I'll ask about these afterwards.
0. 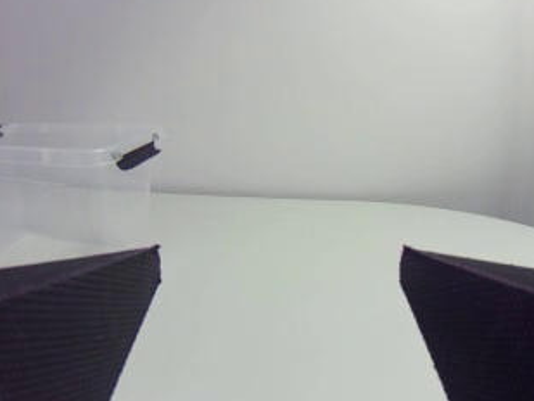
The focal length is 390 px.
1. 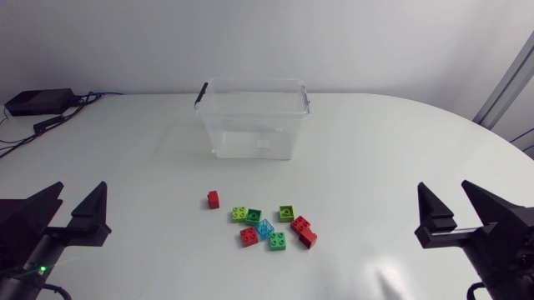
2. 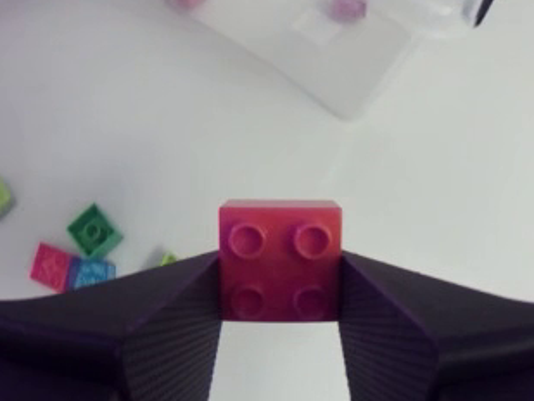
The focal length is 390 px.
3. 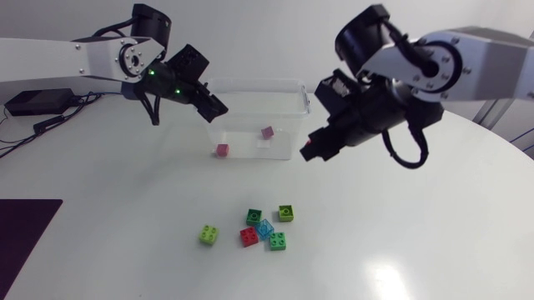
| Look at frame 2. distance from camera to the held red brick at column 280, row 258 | 3.8 inches |
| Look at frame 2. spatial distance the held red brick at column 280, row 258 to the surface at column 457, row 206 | 10.6 inches |
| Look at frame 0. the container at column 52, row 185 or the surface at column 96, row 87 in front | the container at column 52, row 185 |
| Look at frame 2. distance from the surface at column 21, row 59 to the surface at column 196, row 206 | 10.0 inches |
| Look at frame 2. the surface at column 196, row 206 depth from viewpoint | 12.0 inches |
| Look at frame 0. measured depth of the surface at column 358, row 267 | 20.6 inches |
